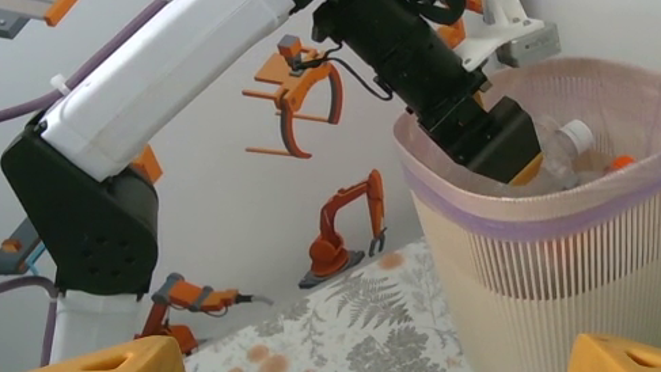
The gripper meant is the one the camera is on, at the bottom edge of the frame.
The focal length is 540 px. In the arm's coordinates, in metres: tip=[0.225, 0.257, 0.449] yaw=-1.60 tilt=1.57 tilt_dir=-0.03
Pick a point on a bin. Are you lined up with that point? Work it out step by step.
Bin: pixel (539, 270)
Going straight down, the gripper lands: below the image
Offset right in the image ≈ 0.084 m
Offset up in the image ≈ 0.263 m
Image right, in the arm's axes = (cos(yaw), sin(yaw)) = (cos(-1.60), sin(-1.60)) = (-0.029, -1.000)
Image up, in the arm's axes = (-sin(yaw), cos(yaw)) = (1.000, -0.029)
Move = offset right * image right + offset up * image up = 0.084 * (-0.029, -1.000) + 0.263 * (1.000, -0.029) = (0.261, -0.092) m
New position = tip + move = (0.225, 0.257) + (0.261, -0.092) = (0.486, 0.165) m
Length of the move = sqrt(0.261^2 + (-0.092)^2) = 0.277 m
Lined up (within 0.02 m)? 0.277 >= 0.02, so no
